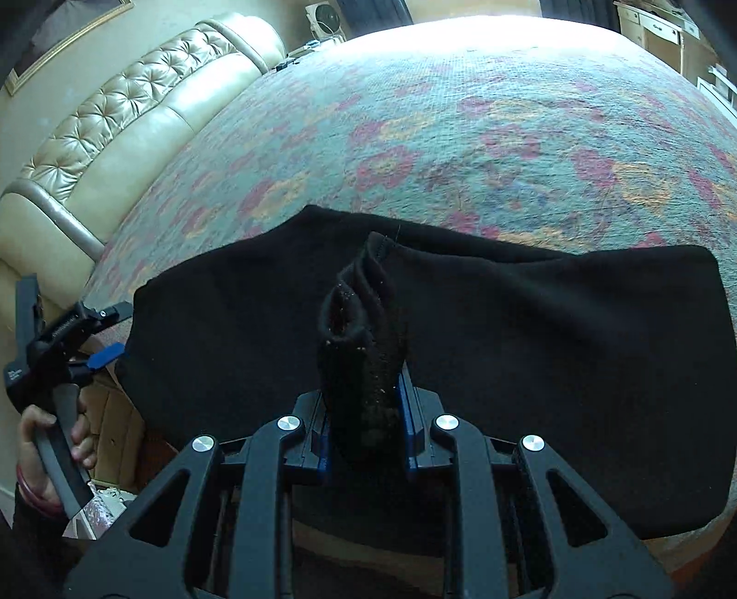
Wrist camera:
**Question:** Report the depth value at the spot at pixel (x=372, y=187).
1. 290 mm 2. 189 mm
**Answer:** 1

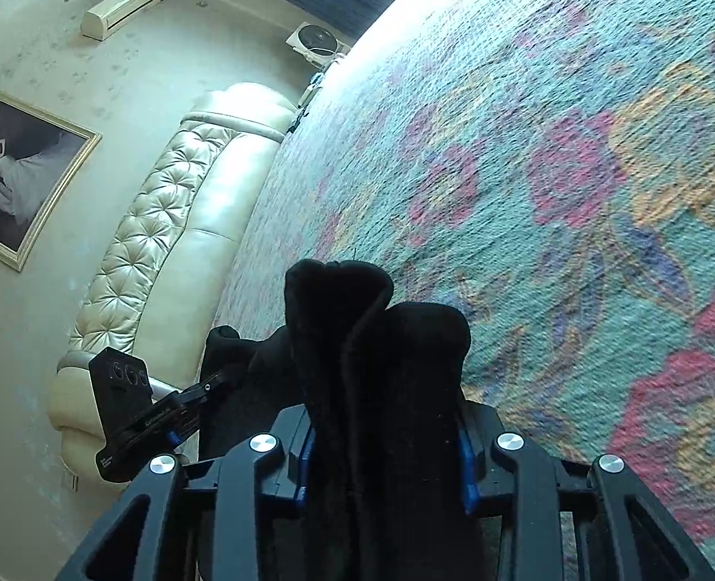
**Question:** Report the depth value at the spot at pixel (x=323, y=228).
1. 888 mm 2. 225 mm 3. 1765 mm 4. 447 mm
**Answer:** 4

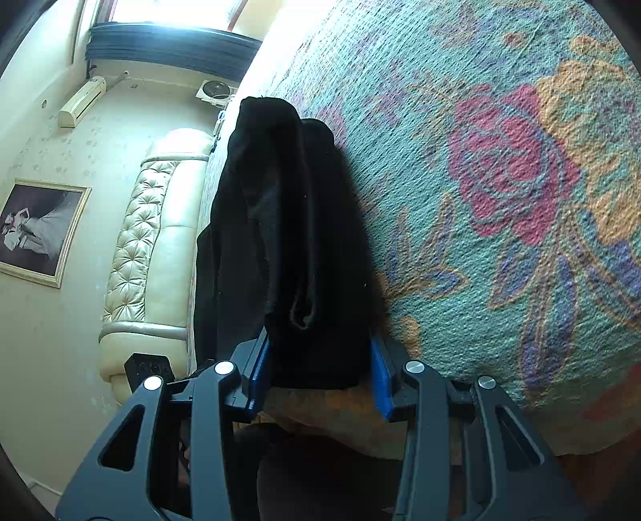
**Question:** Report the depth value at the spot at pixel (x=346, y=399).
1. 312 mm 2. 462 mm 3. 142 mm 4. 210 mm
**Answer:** 3

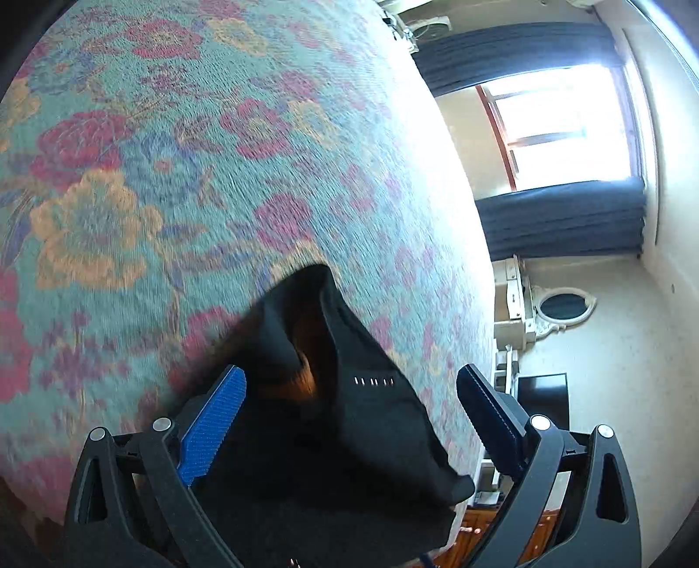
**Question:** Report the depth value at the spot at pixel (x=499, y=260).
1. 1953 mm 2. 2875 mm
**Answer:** 2

